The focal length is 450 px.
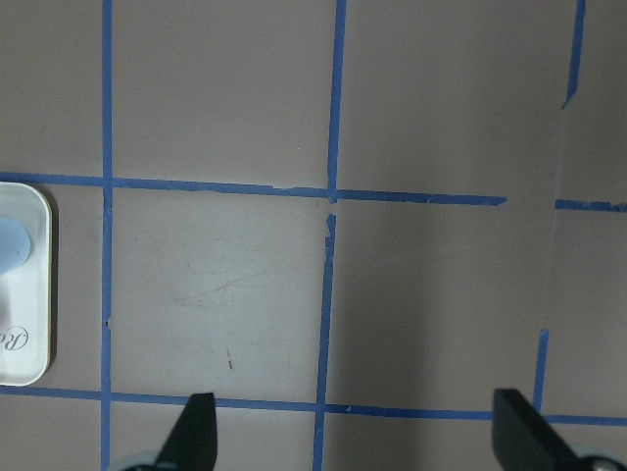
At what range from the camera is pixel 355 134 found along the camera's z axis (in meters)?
0.477

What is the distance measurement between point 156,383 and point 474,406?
35.7 centimetres

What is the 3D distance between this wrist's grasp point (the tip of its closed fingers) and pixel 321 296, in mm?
336

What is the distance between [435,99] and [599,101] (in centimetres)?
17.1

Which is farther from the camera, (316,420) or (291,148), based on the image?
(316,420)

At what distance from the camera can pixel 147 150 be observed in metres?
0.481

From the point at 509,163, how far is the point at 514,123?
0.137 ft

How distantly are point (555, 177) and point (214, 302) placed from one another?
390 mm

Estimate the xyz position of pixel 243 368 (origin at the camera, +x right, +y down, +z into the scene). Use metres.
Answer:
(-0.081, 0.146, 0.506)

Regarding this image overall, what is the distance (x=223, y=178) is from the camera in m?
0.483

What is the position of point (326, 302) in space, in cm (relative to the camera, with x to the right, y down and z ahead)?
(1.1, 7.1, 49.7)

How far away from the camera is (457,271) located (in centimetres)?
49.2

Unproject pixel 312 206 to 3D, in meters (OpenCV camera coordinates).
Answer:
(-0.004, -0.033, 0.486)

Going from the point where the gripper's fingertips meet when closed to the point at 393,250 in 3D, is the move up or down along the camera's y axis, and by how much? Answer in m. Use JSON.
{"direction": "up", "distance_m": 0.043}

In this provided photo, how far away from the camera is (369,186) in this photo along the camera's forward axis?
1.585ft

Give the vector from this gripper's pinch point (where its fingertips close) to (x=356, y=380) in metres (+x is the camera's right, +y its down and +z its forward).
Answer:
(0.032, 0.101, 0.346)

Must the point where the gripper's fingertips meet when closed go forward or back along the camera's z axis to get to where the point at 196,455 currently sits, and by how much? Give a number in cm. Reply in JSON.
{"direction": "back", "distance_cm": 3.7}

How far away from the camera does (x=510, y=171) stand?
1.576ft

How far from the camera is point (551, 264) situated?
0.491 m

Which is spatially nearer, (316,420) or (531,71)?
(531,71)

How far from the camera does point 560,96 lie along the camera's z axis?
47.2cm

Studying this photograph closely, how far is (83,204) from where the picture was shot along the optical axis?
0.488 m

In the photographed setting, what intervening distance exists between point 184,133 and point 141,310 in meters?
0.198

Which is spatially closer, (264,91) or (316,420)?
(264,91)

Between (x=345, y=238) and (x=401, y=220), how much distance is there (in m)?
0.063
